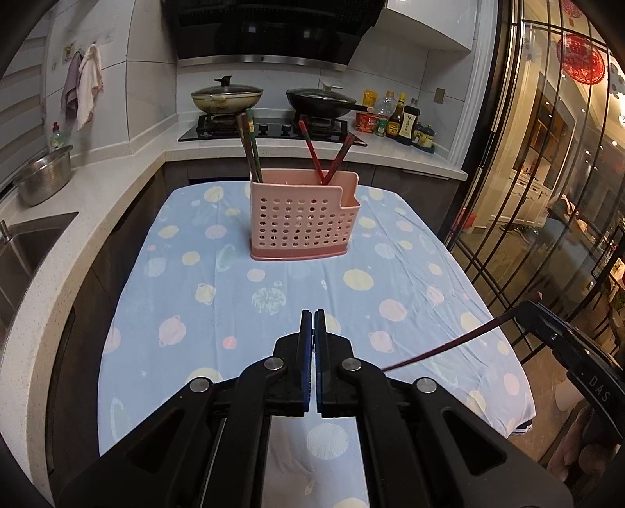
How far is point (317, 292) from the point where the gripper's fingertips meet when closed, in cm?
24.9

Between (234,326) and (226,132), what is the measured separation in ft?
2.695

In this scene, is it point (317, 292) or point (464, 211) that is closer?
point (317, 292)

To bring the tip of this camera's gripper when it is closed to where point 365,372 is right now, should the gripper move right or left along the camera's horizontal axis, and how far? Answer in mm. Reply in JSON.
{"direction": "right", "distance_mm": 18}

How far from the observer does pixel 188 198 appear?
1.734 ft

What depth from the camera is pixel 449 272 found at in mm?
468

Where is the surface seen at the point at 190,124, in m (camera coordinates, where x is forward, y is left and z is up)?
(0.965, 0.613, 0.647)

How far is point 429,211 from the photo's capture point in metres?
1.104

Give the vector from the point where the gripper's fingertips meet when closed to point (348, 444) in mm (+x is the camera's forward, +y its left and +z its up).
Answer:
(77, -40, -182)

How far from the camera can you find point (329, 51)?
2.908ft

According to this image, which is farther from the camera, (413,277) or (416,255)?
(416,255)

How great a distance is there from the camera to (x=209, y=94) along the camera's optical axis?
72.3 cm

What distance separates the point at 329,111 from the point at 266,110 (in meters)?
0.434

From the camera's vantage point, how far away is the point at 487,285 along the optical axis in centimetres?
95.7

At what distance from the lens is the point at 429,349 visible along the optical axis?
31.9 centimetres

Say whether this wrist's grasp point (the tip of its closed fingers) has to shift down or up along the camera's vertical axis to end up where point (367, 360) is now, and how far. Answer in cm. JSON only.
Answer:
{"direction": "down", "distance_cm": 11.1}

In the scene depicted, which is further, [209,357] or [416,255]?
[416,255]

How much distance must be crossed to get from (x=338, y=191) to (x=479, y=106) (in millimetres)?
1072

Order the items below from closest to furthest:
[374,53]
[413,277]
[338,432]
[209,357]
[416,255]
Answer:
[338,432]
[209,357]
[413,277]
[416,255]
[374,53]

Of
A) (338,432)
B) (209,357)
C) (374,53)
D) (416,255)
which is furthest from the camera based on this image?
(374,53)

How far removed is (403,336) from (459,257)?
3.552 feet

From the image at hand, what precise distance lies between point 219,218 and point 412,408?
50.0 cm

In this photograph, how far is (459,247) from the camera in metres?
1.128

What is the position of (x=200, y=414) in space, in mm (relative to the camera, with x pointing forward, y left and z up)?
(53, 33, -47)

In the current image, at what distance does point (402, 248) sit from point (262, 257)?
30.3cm

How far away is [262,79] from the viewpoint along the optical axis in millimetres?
1012

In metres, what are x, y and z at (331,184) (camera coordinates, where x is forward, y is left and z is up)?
(0.418, -0.033, 0.124)
